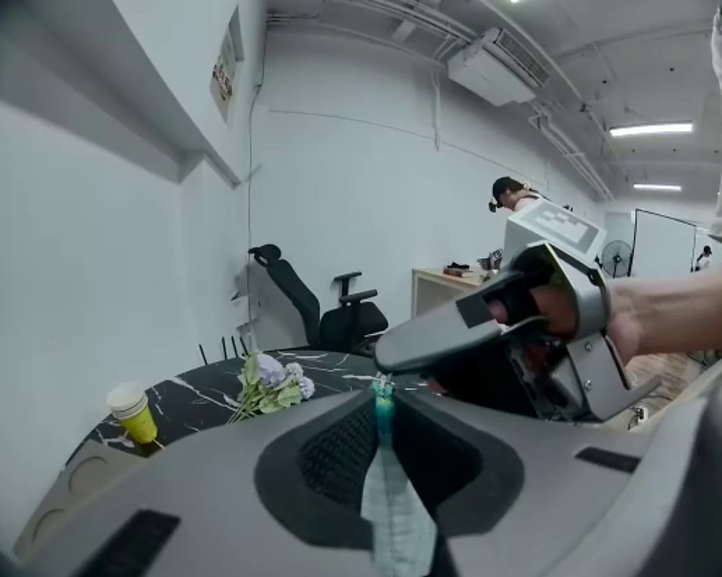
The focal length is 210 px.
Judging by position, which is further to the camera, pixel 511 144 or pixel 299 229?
pixel 511 144

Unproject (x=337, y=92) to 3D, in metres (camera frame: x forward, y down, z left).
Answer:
(1.461, -1.711, 0.241)

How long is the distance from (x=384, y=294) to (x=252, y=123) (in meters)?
1.882

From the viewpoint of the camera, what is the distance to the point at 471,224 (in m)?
2.213

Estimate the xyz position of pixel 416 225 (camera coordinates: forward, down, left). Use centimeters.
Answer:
(198.6, -62.4, -54.6)

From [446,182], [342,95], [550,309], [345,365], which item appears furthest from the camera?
[446,182]

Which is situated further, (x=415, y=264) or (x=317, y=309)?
(x=415, y=264)

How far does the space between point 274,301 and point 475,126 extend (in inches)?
114.21

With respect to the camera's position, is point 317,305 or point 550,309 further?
point 317,305

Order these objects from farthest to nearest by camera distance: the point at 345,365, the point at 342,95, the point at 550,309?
1. the point at 342,95
2. the point at 345,365
3. the point at 550,309

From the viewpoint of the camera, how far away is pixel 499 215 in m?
2.330

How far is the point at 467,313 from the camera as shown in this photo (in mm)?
109

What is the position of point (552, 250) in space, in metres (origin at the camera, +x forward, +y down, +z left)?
(0.095, -0.022, -0.111)

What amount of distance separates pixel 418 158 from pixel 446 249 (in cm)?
99.3

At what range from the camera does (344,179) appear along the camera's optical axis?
167.0 cm

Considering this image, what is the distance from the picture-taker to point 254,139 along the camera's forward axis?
4.497 ft

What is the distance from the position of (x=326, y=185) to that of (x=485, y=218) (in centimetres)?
191.2

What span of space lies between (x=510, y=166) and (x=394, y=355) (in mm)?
3344

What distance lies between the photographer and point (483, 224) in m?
2.273

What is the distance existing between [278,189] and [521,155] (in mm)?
3239

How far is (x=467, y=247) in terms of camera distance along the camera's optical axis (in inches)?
89.34

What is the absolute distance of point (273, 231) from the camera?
158.5 cm

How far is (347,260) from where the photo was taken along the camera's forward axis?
72.35 inches
